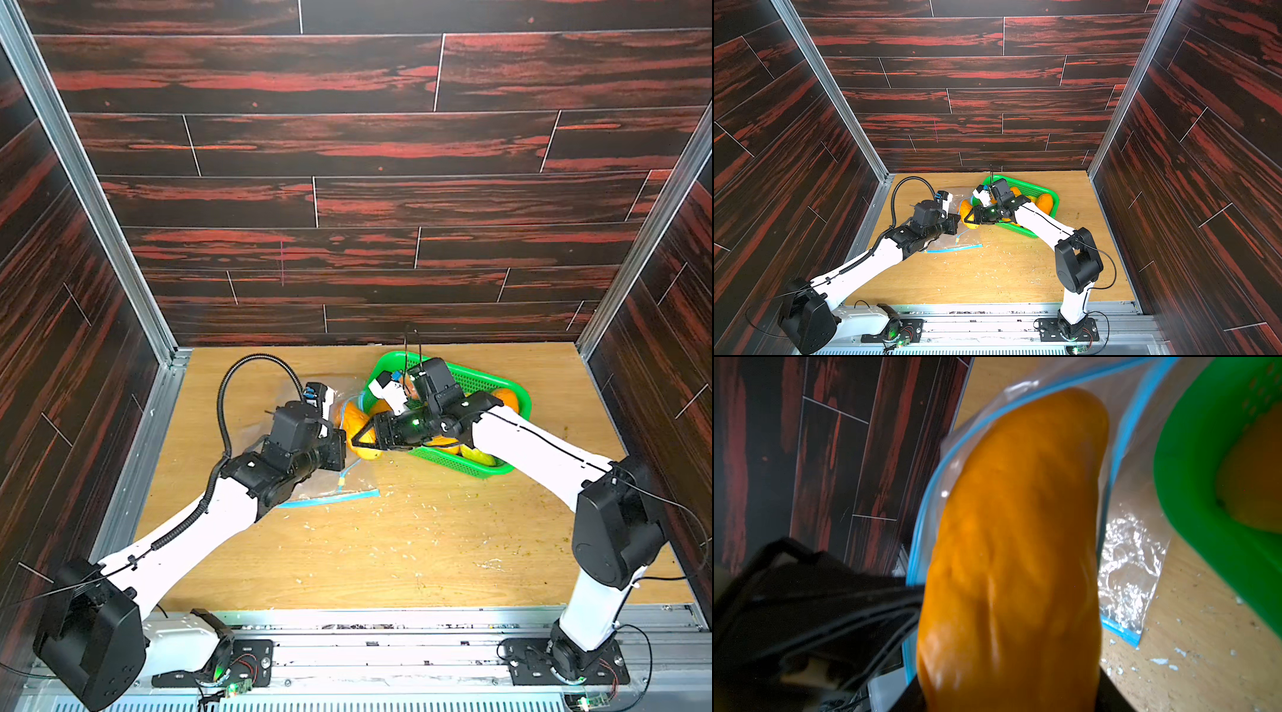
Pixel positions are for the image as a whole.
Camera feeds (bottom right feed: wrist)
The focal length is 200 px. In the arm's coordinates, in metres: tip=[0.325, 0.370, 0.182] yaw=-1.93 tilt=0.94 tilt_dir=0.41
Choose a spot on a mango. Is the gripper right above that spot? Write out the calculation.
Mango: pixel (1015, 541)
Where the gripper would land: (1002, 646)
Offset right in the picture ≈ 0.029 m
Offset up in the picture ≈ 0.042 m
Picture right, in the arm's axes = (cos(yaw), sin(yaw)) = (cos(-1.93), sin(-1.93)) = (-0.352, -0.936)
Picture up, in the arm's axes = (-sin(yaw), cos(yaw)) = (0.936, -0.352)
Move = offset right × picture right + offset up × picture up = 0.029 × (-0.352, -0.936) + 0.042 × (0.936, -0.352) = (0.029, -0.042) m
New position = tip + move = (0.325, 0.370) + (0.029, -0.042) = (0.354, 0.328) m
Distance to move = √(0.029² + (-0.042)²) = 0.051 m
Lined up (within 0.02 m)? 0.051 ≥ 0.02, so no
